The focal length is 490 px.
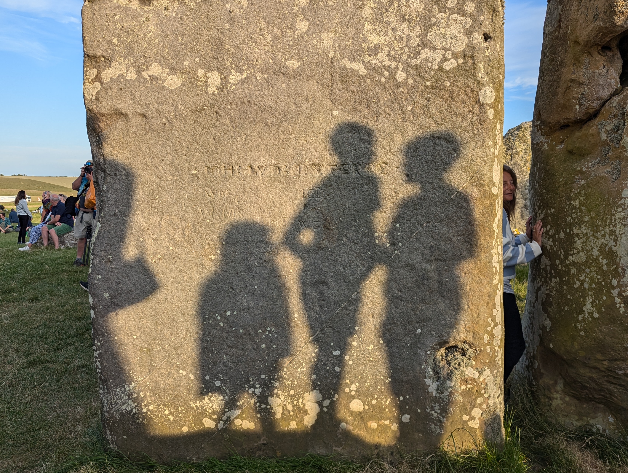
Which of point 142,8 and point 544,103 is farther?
point 544,103

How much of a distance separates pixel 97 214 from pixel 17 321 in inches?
147

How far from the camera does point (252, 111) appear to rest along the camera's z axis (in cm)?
272

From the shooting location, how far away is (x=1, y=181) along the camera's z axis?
5877cm

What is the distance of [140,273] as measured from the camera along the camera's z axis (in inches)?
109

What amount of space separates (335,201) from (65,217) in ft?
38.7

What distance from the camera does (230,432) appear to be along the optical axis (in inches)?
111

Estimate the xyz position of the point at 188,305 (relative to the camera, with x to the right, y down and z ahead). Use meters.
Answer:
(-0.72, 0.39, 2.79)

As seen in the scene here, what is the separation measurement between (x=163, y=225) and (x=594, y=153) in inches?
102

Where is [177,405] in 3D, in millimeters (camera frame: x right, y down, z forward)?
(-781, 963, 2815)

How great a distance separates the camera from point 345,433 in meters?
2.82

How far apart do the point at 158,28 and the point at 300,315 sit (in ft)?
5.95

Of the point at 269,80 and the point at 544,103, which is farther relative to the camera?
the point at 544,103

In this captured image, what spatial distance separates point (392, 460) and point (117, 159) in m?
2.29

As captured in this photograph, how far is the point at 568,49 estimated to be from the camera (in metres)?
3.12

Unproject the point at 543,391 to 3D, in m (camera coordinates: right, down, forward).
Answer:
(1.48, 0.99, 3.28)

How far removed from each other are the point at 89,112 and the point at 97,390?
7.35 feet

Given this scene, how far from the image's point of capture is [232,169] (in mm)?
2743

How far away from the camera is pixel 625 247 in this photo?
9.09ft

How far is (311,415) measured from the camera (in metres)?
2.82
